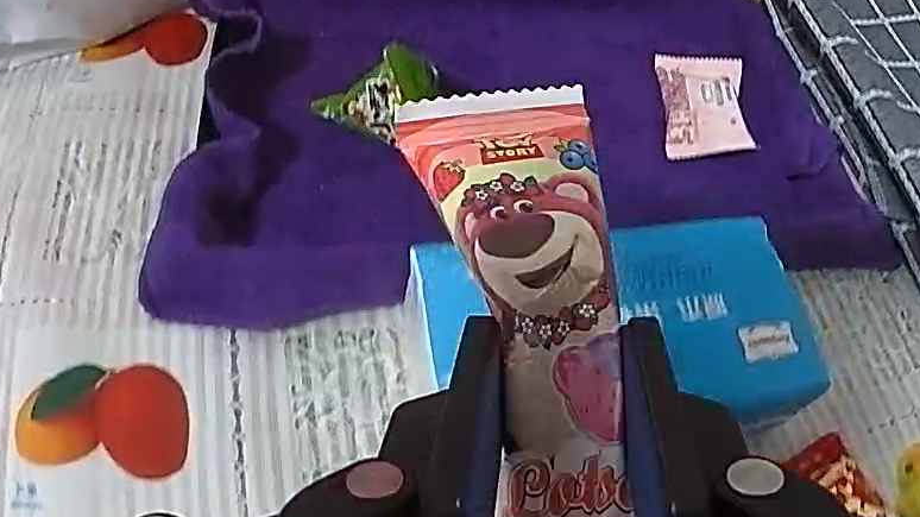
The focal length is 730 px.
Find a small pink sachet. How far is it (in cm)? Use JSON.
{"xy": [704, 102], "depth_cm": 41.8}
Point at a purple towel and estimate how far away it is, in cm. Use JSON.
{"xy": [524, 55], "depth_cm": 43.8}
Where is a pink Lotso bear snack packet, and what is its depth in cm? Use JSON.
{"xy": [540, 265], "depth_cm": 11.7}
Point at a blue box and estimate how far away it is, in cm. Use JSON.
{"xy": [723, 314], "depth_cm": 27.6}
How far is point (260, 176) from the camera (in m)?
0.339
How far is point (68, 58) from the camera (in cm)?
36.9
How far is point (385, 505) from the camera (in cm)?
7.0
